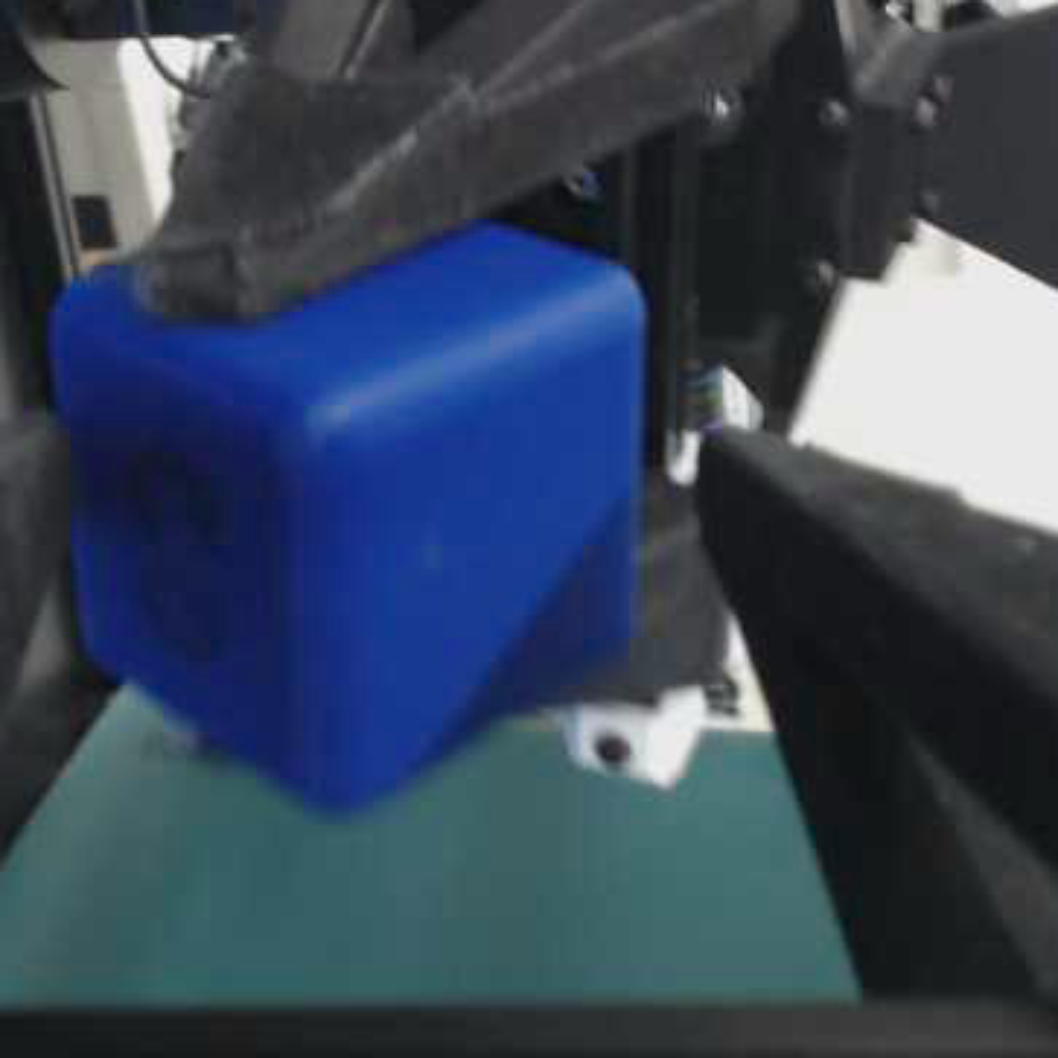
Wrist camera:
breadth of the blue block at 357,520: 2 inches
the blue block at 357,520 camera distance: 6 inches
